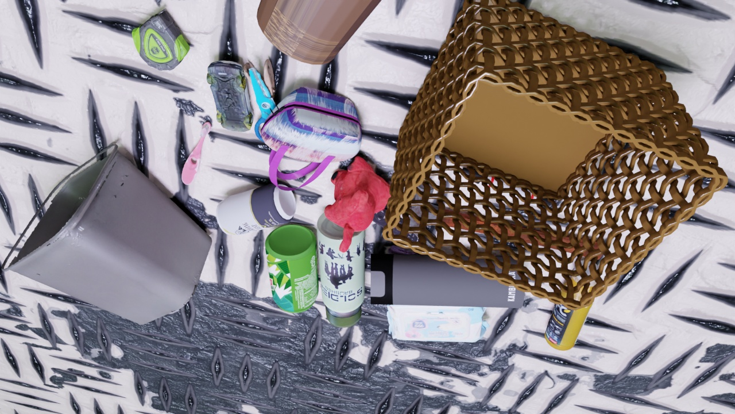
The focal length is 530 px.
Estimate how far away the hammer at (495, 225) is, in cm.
80.6
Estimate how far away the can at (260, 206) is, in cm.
82.5
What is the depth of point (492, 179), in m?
0.746
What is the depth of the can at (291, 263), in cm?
89.2
